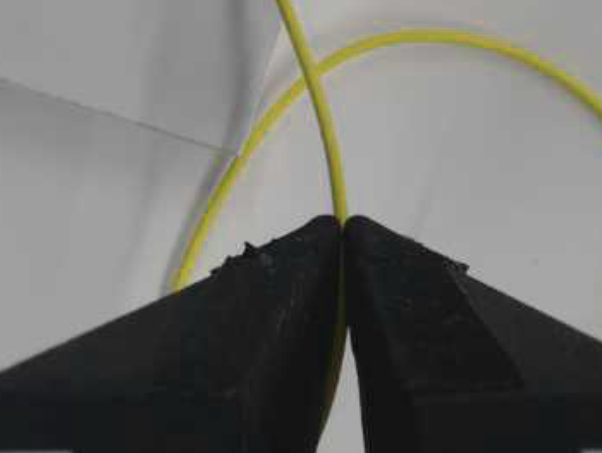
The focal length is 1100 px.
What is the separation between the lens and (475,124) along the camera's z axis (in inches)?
8.23

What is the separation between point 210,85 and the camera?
0.184 m

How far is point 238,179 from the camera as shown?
208 millimetres

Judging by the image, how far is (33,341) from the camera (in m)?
0.213

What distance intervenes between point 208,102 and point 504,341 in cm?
10.0

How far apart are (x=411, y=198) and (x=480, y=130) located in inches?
0.73

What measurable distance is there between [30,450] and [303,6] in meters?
0.141

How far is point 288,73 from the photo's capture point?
0.204 metres

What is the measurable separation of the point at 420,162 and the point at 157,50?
0.057 m

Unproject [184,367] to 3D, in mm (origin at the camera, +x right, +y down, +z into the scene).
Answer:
(-9, 11, 85)

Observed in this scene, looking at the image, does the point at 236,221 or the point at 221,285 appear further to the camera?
the point at 236,221

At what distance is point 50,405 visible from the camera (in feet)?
0.251

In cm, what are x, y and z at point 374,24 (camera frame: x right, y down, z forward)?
(1.4, -3.8, 20.3)

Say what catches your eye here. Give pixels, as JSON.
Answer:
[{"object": "solder", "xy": [294, 42]}]

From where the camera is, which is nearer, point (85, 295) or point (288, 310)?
point (288, 310)

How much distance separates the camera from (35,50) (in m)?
0.182

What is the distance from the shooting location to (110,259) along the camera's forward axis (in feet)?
0.686

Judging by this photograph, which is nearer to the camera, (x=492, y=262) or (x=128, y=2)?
(x=128, y=2)
